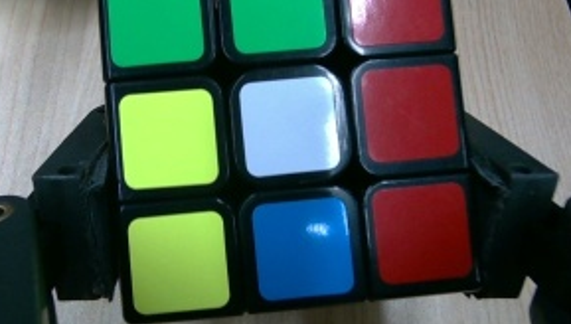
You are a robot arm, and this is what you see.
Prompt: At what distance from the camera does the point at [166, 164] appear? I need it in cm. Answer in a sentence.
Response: The estimated depth of the point at [166, 164] from the camera is 5.9 cm.

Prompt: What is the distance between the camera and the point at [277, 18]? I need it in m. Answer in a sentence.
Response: The range from the camera to the point at [277, 18] is 0.060 m.

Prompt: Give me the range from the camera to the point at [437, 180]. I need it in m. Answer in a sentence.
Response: From the lens, the point at [437, 180] is about 0.062 m away.

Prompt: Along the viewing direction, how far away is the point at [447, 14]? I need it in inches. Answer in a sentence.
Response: The z-distance from the camera to the point at [447, 14] is 2.5 in.

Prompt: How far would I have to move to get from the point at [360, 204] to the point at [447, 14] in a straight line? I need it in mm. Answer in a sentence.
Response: Going straight from the point at [360, 204] to the point at [447, 14] covers 30 mm.

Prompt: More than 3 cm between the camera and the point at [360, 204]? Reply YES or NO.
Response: YES

